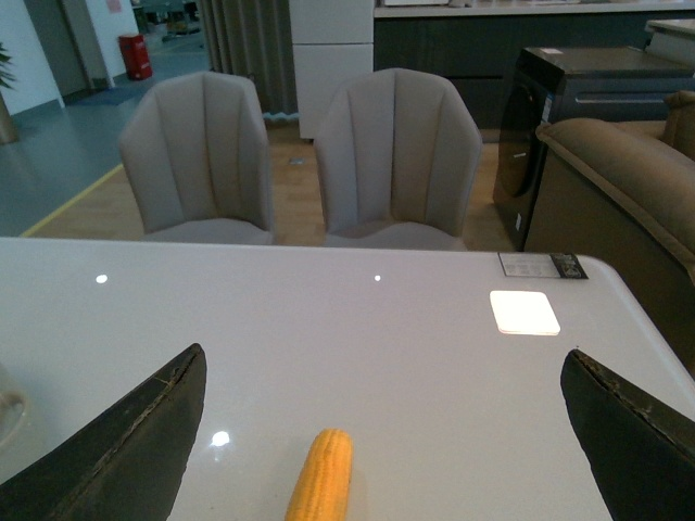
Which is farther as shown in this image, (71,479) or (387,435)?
(387,435)

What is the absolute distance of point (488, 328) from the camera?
2.059 ft

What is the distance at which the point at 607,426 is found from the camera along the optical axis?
8.4cm

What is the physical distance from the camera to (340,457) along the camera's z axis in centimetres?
39.6

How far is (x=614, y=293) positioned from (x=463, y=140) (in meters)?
0.58

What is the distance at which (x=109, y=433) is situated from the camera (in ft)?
0.23

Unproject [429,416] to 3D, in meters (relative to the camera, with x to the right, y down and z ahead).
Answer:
(0.094, 0.173, 0.495)

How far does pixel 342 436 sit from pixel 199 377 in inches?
13.92

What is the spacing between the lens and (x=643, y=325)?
2.093ft

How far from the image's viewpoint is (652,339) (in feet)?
2.01

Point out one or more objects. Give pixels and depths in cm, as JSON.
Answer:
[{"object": "small label", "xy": [540, 266], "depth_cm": 75.7}, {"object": "corn", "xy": [321, 478], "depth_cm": 37.2}]

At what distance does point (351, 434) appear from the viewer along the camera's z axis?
0.47 meters

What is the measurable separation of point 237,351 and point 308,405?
0.14 m

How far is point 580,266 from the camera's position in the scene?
2.484 feet

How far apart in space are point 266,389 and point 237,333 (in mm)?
120

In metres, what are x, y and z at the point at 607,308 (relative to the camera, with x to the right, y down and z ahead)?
(0.403, 0.067, 0.666)

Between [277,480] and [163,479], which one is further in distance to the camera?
[277,480]
